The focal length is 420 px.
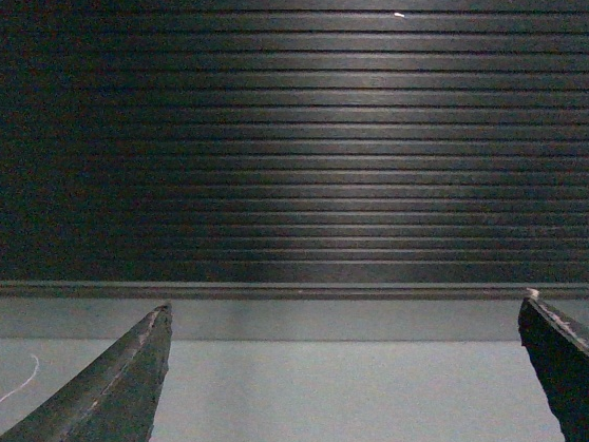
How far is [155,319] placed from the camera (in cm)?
9.3

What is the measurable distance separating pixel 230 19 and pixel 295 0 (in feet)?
0.25

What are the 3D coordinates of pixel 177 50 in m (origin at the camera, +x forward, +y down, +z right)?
(0.504, -0.202, -0.137)

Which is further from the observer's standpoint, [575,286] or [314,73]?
[575,286]

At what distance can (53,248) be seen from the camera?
64.0cm

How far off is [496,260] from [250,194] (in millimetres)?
378

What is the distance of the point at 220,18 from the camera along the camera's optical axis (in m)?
0.49

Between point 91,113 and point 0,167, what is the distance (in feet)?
0.52

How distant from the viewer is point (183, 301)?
27.01 inches

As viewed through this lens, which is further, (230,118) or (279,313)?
(279,313)

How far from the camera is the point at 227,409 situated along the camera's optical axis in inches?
26.95

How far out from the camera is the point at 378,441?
63.7 cm

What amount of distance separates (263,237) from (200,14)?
0.31 m

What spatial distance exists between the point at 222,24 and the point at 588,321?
0.72 m

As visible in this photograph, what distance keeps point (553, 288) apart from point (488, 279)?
11.8cm

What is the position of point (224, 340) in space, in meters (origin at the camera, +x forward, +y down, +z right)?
(0.770, 0.215, -0.126)

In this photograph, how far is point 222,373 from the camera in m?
0.72

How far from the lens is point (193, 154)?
57.1 centimetres

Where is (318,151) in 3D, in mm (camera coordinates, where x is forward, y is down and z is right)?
(566, -93, 32)

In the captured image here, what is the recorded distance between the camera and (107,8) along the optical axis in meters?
0.48
